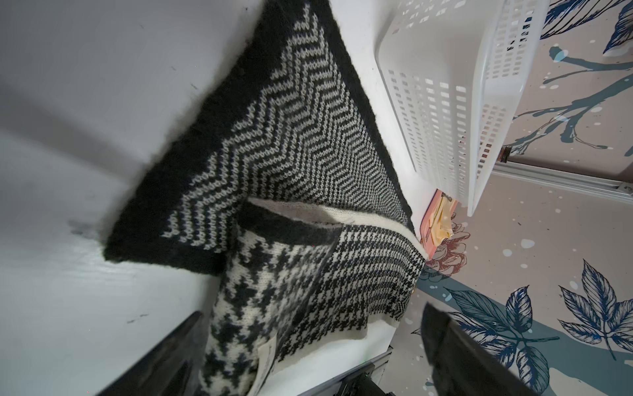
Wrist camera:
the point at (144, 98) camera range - 0.11 meters
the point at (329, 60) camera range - 0.18 meters
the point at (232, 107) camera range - 0.14 meters
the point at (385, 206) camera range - 0.36 meters
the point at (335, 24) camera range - 0.18 meters
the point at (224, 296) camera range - 0.15 meters
